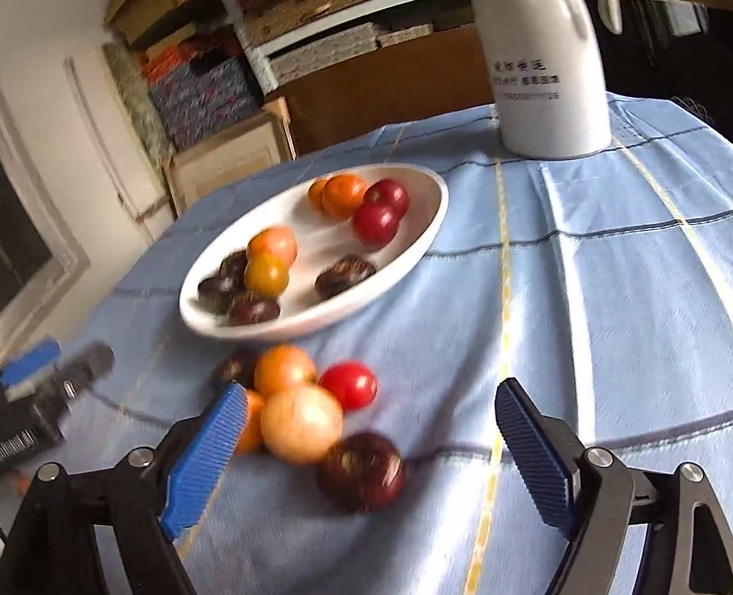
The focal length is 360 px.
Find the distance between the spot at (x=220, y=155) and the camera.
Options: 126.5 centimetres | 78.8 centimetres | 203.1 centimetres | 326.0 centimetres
126.5 centimetres
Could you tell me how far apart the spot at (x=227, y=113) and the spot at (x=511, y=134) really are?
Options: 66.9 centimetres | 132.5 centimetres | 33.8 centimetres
132.5 centimetres
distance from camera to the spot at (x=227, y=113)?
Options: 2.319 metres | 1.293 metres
1.293 metres
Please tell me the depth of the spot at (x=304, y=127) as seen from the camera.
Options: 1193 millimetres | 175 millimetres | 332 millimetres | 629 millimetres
1193 millimetres
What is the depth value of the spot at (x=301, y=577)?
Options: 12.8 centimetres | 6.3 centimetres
12.8 centimetres
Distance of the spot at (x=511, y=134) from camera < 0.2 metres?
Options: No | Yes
No
